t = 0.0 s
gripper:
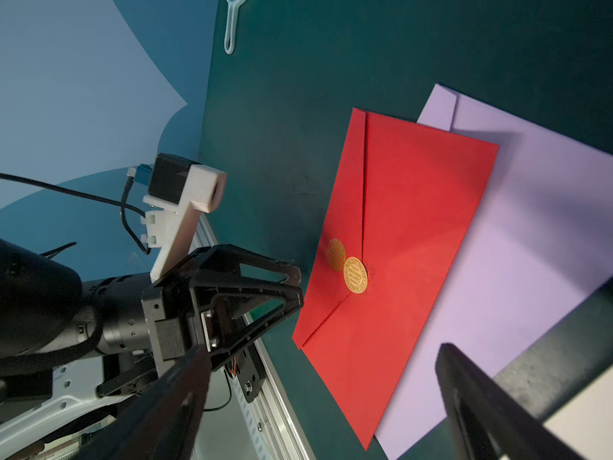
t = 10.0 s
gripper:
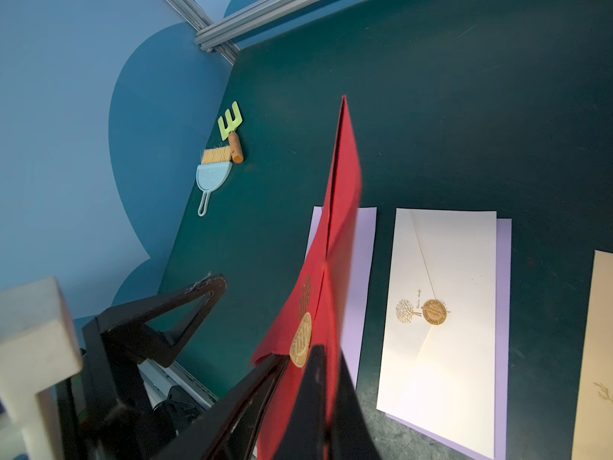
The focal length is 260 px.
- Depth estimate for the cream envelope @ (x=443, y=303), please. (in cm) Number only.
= 29.1
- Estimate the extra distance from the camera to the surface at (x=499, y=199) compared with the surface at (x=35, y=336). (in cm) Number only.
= 18.7
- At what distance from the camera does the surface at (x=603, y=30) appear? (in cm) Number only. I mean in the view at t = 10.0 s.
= 26.2
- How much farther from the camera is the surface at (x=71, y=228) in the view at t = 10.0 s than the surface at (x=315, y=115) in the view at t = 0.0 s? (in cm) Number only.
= 29.4
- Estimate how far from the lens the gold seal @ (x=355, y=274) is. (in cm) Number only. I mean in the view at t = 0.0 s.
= 20.7
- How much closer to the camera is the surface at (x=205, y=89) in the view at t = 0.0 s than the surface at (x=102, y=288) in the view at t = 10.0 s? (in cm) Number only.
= 12.1
